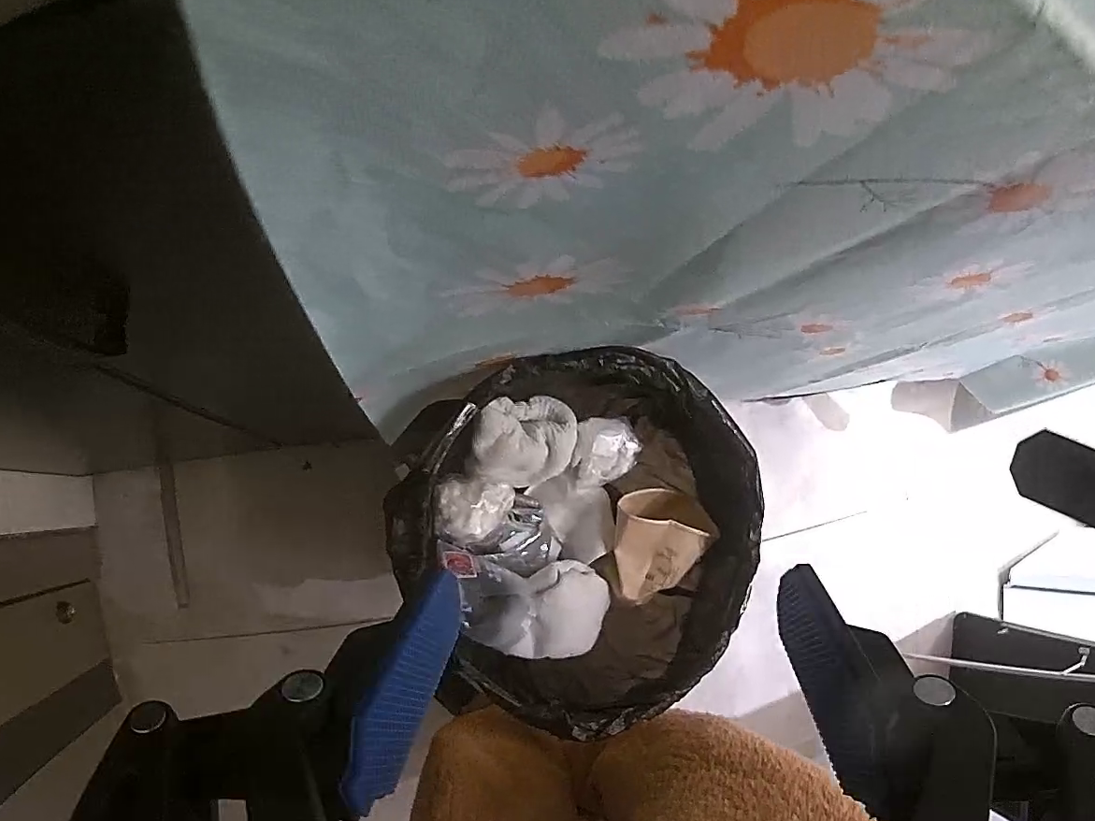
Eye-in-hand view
width of the crushed brown paper cup in scene: 7 centimetres.
the black crate at (x=1079, y=647) / the light blue daisy-print cloth at (x=621, y=86) distance: 125 centimetres.
Euclidean the black liner at (x=719, y=460)–the crushed brown paper cup at (x=658, y=544): 8 centimetres.
proximity winner the light blue daisy-print cloth vs the crushed brown paper cup: The light blue daisy-print cloth.
the black liner/the black crate farther from lens: The black crate.
